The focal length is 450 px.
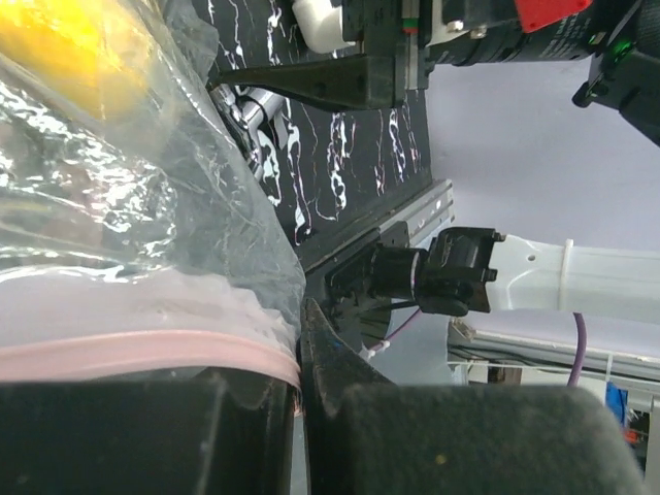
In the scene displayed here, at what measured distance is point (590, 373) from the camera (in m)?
0.717

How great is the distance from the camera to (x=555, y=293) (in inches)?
16.51

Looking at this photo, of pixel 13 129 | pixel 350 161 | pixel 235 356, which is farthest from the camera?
pixel 350 161

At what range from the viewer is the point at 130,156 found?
0.894ft

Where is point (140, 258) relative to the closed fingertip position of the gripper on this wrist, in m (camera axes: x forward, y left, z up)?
(0.123, 0.107, 0.012)

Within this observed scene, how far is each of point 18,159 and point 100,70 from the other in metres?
0.069

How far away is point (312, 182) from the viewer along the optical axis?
445 mm

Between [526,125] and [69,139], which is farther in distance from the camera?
[526,125]

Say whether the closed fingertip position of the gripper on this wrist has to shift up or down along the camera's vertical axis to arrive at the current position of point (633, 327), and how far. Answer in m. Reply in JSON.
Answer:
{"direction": "down", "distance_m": 0.101}

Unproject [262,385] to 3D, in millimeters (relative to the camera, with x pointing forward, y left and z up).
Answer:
(75, 12, -23)

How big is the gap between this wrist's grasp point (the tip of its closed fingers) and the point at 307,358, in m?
0.058

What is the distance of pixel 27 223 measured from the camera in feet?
0.722

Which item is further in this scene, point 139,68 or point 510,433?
point 139,68

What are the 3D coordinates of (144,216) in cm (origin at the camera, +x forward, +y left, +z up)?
(28.0, 12.0, 2.0)

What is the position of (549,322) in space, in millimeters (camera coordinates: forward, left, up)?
(761, -364, -125)

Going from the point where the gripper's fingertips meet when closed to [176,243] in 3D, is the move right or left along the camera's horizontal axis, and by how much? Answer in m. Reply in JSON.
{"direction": "left", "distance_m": 0.094}

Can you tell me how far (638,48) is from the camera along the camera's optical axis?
218 millimetres

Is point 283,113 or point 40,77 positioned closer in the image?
point 40,77

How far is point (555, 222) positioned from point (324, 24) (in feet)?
1.638

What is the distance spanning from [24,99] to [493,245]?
0.404m

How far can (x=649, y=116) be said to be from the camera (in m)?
0.233

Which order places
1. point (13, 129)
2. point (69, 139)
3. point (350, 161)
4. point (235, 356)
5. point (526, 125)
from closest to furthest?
point (235, 356) → point (13, 129) → point (69, 139) → point (350, 161) → point (526, 125)

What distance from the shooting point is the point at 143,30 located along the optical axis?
0.267 metres

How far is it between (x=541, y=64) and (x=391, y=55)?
53.5cm

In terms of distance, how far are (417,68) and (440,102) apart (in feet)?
1.816

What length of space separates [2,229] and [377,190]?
42.4 centimetres

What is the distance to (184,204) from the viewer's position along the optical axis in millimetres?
309
